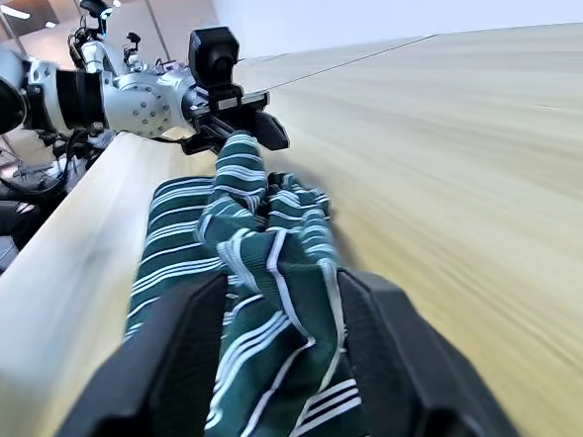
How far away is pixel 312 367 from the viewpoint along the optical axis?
12.3cm

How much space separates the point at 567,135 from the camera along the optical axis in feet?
0.840

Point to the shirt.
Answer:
[254,283]

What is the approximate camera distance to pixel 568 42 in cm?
46.0

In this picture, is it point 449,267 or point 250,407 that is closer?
point 250,407

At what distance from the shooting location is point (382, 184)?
0.276 m

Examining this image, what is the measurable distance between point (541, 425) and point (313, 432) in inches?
3.46

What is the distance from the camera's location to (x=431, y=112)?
381mm

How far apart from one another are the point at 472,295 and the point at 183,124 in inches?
13.41

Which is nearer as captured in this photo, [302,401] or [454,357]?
[454,357]

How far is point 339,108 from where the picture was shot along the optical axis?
50.5cm

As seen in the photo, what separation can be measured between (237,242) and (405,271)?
10.7 cm

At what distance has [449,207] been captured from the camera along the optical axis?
0.728 ft

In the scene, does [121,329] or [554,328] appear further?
[121,329]

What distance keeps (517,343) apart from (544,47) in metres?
0.539

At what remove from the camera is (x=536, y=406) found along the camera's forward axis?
0.113 metres

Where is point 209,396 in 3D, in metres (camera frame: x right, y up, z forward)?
(-0.022, -0.048, 0.078)

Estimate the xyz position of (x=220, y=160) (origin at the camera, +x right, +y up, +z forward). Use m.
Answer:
(-0.053, 0.043, 0.227)
